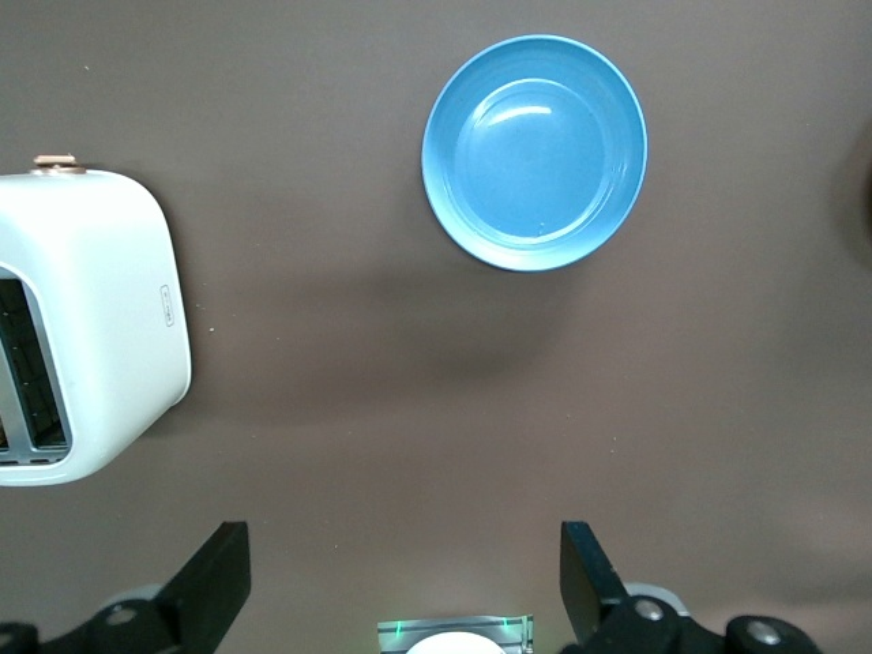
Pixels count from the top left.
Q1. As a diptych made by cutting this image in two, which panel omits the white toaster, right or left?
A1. Right

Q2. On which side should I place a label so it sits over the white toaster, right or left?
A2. Left

